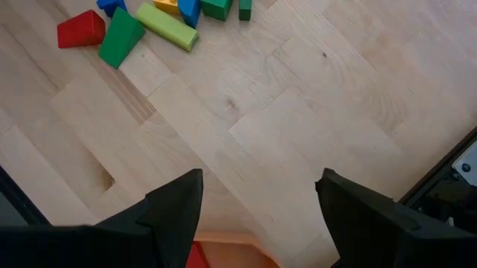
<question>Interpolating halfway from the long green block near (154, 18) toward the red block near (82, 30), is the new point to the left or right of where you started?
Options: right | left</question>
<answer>left</answer>
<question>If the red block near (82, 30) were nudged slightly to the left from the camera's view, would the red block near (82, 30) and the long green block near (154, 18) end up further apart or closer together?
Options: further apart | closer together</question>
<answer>further apart</answer>
